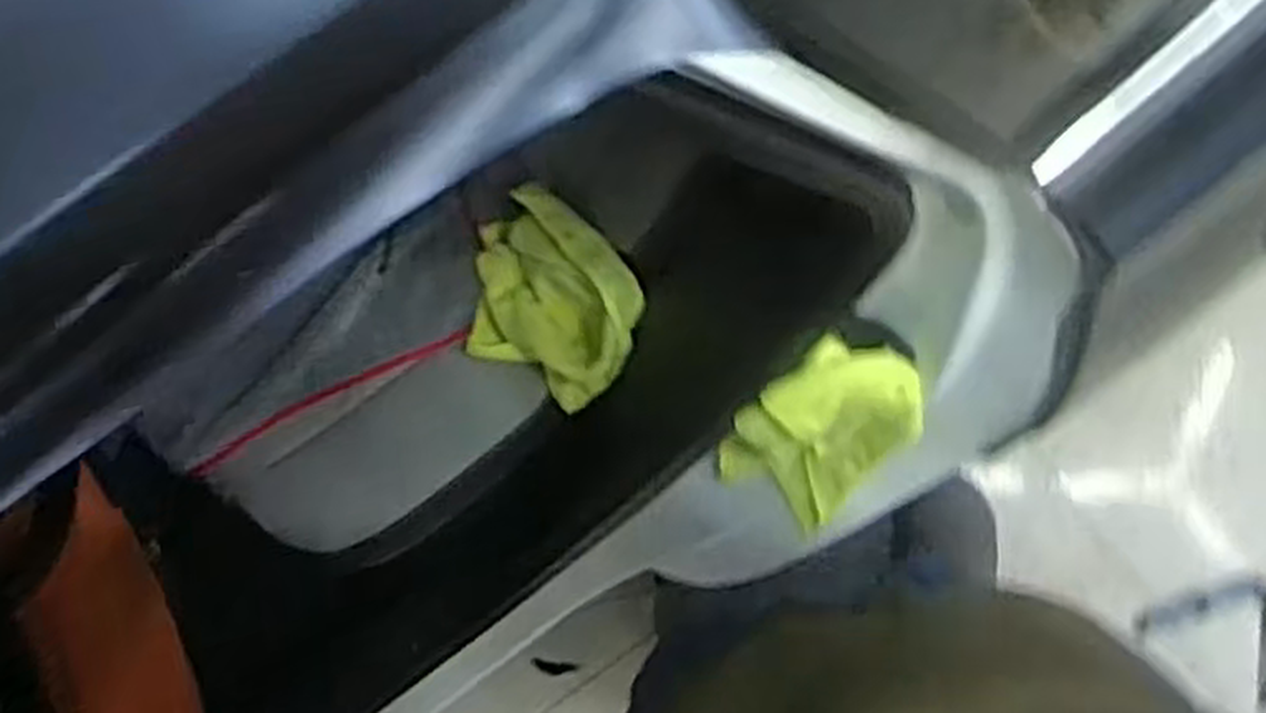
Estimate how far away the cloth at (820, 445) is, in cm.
99.7
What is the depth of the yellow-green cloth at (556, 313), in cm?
114.2
